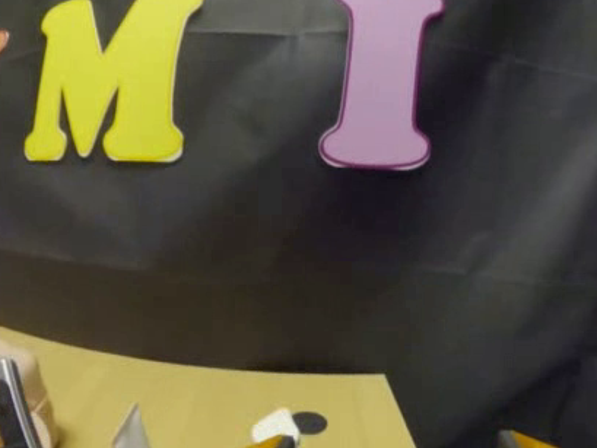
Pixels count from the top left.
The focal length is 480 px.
the spot at (19, 301) camera range	0.782 metres
the spot at (184, 158) camera depth	0.755 metres
the spot at (250, 76) distance to camera	0.726 metres
sensor-to-spot at (171, 22) distance	0.718 metres
depth at the spot at (305, 212)	0.752 metres
